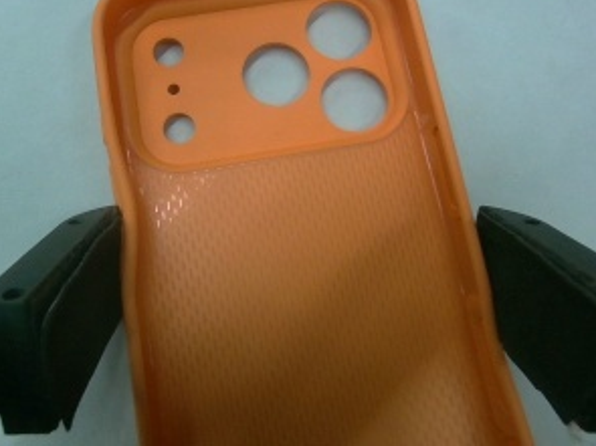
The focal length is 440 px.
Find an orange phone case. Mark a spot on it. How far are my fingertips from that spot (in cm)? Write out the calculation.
Where the fingertips would meet: pixel (292, 232), depth ≈ 11.4 cm
Orange phone case: pixel (310, 307), depth ≈ 8.8 cm
Ahead = object depth − fingertip depth = 8.8 − 11.4 = -2.6 cm
Right of the fingertips ≈ 0.1 cm
Down from the fingertips ≈ 1.3 cm
Distance = √(ahead² + right² + down²) = √((-2.6)² + 0.1² + 1.3²) = 2.9 cm
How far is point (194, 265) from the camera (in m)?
0.089
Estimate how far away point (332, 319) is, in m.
0.087
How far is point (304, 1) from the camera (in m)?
0.102
